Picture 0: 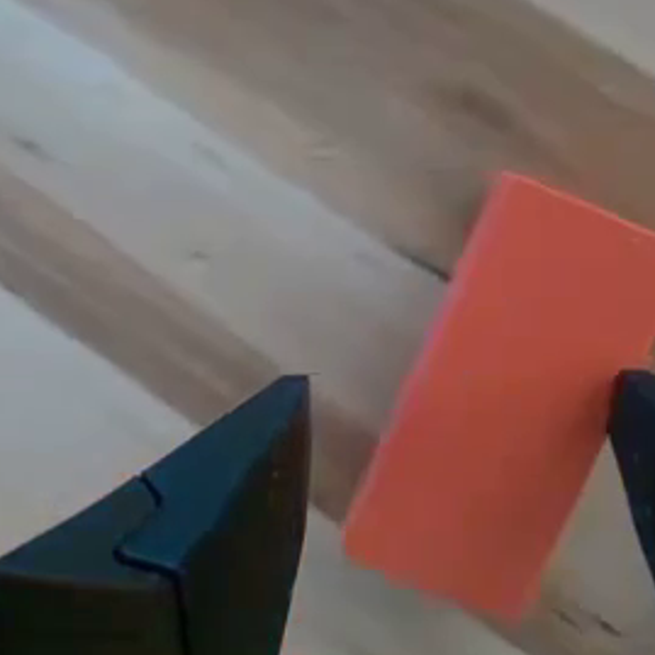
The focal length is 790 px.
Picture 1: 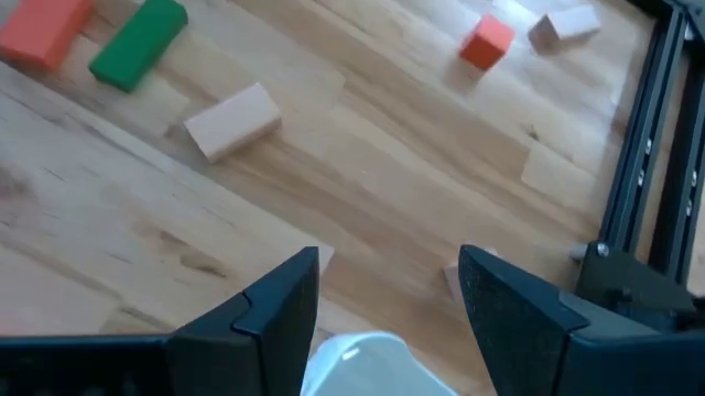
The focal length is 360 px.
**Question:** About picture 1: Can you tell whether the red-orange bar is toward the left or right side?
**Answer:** Left

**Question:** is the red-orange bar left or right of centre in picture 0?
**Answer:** Right

